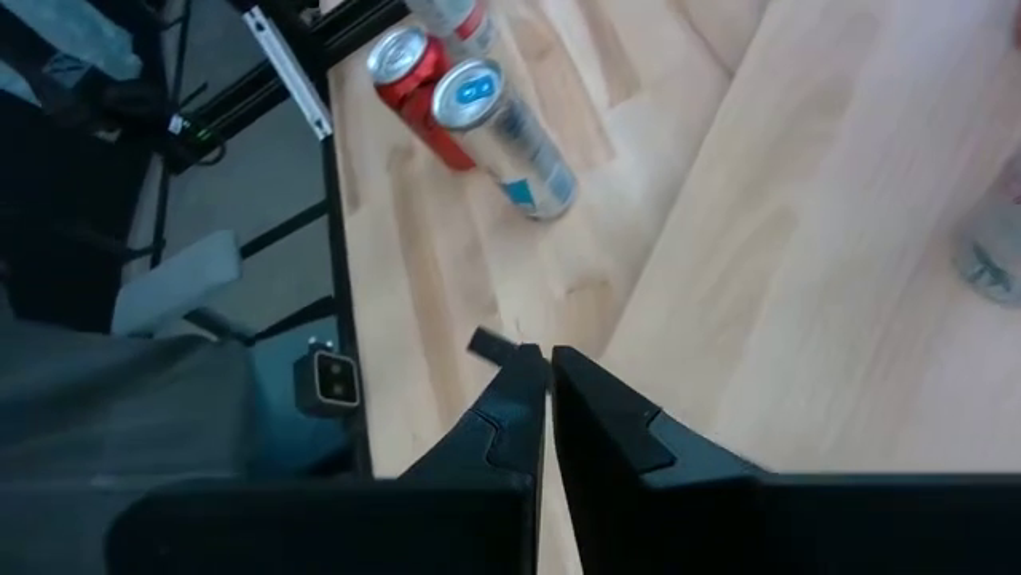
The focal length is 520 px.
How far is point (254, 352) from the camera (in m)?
0.821
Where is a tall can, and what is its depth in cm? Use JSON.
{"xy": [480, 109], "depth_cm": 31.6}
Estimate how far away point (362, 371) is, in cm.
46.0
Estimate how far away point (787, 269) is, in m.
0.288
